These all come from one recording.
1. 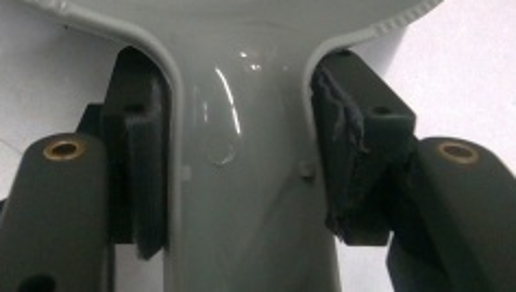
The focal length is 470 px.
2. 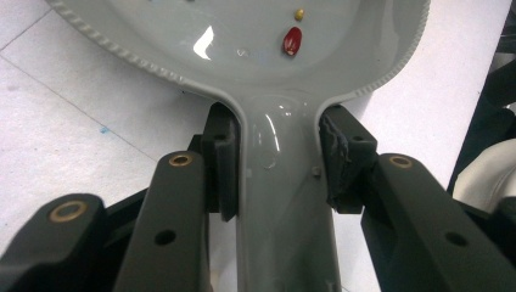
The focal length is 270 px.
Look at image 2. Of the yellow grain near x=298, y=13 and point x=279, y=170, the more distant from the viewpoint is the yellow grain near x=298, y=13.
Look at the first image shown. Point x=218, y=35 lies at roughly 0.094 meters from the camera.
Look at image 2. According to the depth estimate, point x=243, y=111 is 0.084 meters from the camera.
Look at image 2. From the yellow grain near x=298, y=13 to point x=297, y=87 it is 0.040 meters.
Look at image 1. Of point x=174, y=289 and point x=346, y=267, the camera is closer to point x=174, y=289.
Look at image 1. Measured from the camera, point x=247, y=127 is 0.087 meters away.
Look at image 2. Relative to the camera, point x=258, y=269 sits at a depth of 0.072 meters.
